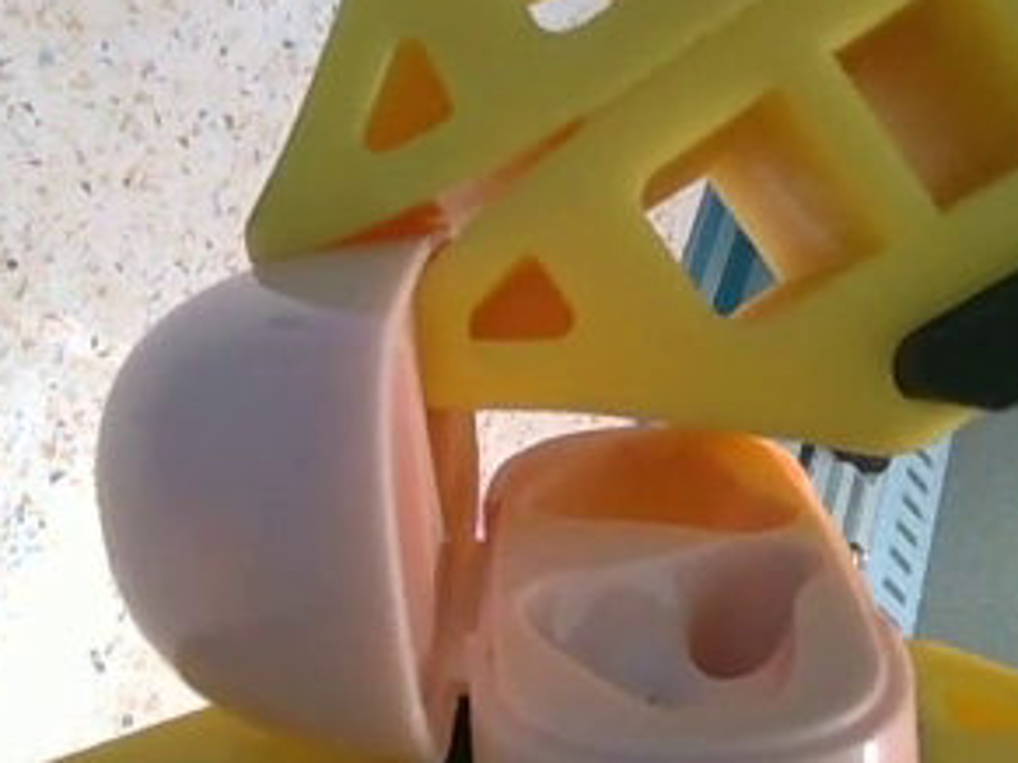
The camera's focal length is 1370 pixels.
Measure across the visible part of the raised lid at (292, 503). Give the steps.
Physical size ≈ 2.4 cm
Opposite edges: (253, 269), (332, 742)
Apparent size = √((332 − 253)² + (742 − 269)²) = 480 px
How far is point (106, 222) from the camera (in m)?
0.27
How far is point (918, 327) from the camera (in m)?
0.07
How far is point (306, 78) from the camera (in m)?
0.32
